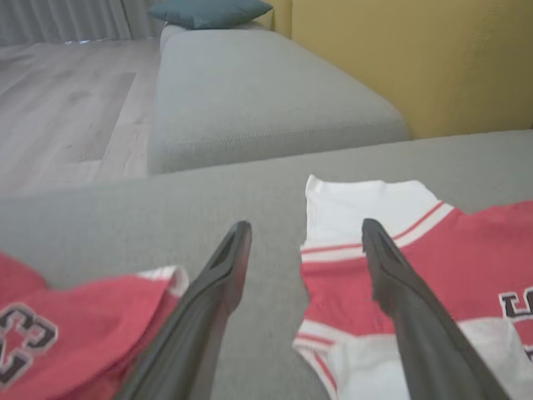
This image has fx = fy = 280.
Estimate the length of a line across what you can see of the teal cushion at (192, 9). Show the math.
Physical size ≈ 65.6 cm
Endpoints: (148, 11), (273, 8)
Size in the image = √((273 − 148)² + (11 − 8)²) = 125 px
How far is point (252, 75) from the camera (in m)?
0.687
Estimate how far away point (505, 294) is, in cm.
21.5
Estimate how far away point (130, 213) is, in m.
0.288
